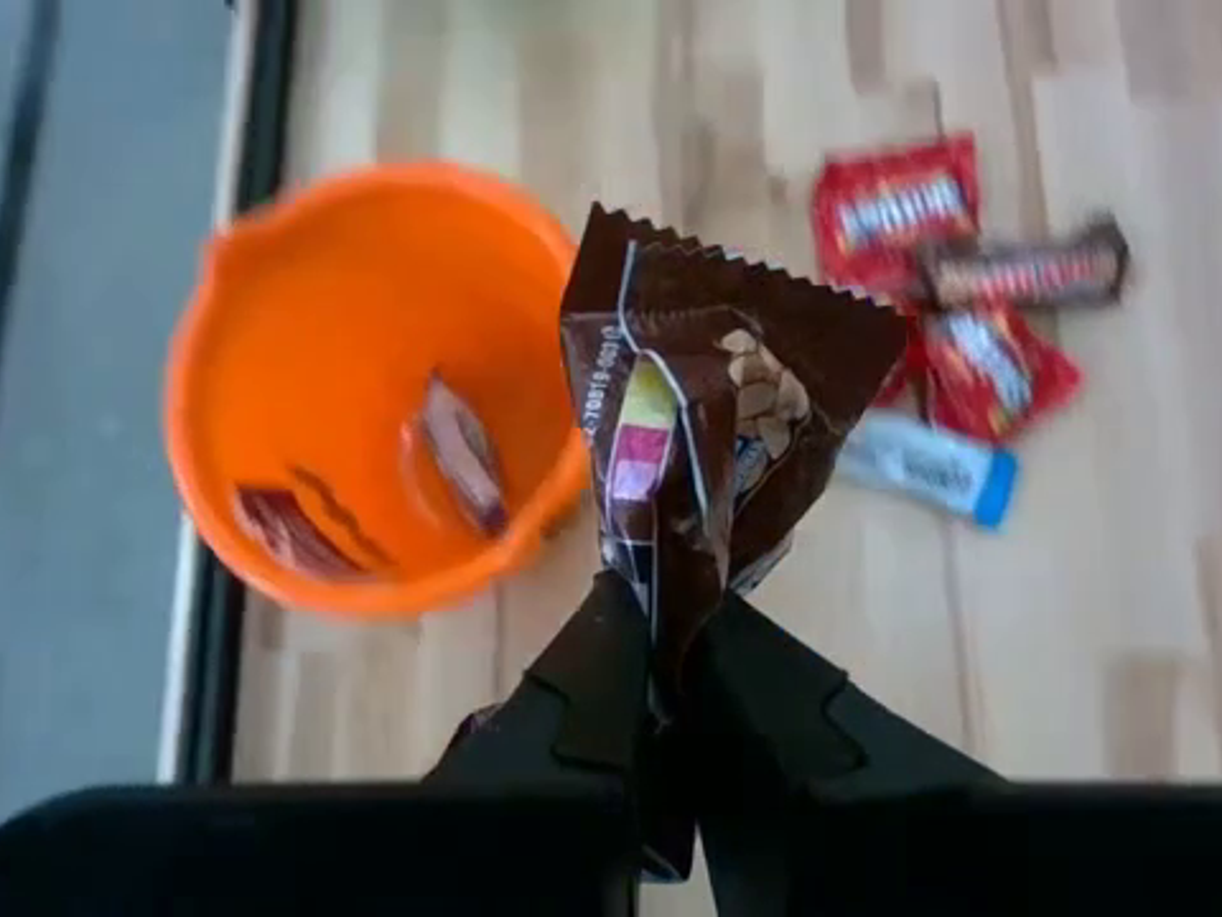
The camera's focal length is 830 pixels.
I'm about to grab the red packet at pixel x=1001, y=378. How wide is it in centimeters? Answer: ~6.3cm.
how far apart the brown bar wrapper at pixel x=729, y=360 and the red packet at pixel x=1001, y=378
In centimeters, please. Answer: ~31.9cm.
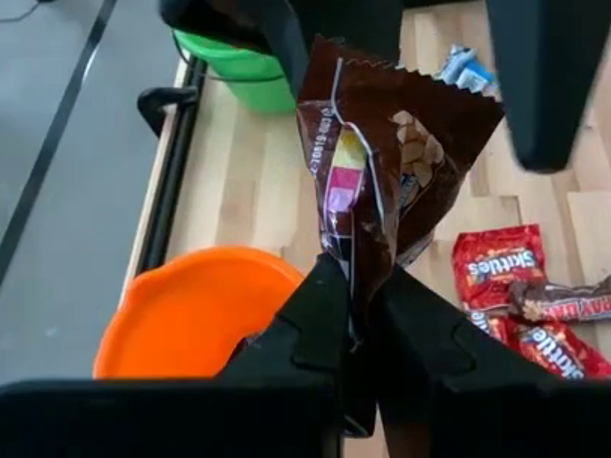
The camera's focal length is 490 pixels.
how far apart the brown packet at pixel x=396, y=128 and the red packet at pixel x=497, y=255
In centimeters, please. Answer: ~37.7cm.
